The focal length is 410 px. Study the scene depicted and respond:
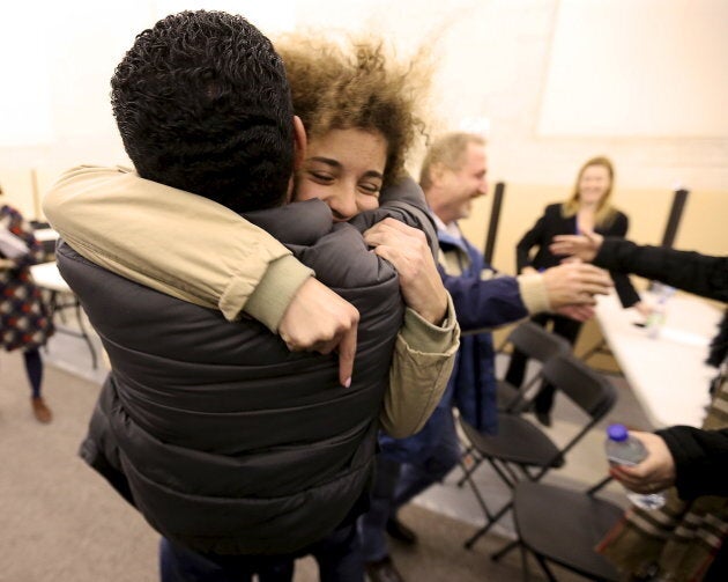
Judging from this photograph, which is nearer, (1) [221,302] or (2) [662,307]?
(1) [221,302]

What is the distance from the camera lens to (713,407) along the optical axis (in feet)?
3.29

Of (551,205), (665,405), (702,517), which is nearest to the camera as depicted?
(702,517)

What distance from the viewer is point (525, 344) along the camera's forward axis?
7.86ft

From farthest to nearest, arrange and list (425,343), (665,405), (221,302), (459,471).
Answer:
(459,471) → (665,405) → (425,343) → (221,302)

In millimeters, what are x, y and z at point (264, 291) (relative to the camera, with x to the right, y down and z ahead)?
(-127, 0, 520)

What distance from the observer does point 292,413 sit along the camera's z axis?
620 mm

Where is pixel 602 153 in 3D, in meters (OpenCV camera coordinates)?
(2.03, -1.17, 3.49)

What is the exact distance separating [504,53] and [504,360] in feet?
8.96

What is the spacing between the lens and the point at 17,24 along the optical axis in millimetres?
3963

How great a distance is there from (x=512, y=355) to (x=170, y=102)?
3.08 m

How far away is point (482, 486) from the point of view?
228cm

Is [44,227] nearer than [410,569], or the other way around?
[410,569]

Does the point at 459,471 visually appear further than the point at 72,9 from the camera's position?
No

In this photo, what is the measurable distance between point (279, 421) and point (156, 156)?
1.31 ft

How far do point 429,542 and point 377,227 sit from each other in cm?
176

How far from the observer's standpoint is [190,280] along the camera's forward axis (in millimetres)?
513

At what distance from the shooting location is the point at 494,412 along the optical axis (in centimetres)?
154

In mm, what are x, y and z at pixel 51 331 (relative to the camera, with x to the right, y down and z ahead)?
(-1921, 249, 2518)

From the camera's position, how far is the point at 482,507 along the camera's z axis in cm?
203

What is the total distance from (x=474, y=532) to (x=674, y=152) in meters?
3.31

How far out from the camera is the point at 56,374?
322cm

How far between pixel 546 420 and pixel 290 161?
301 cm
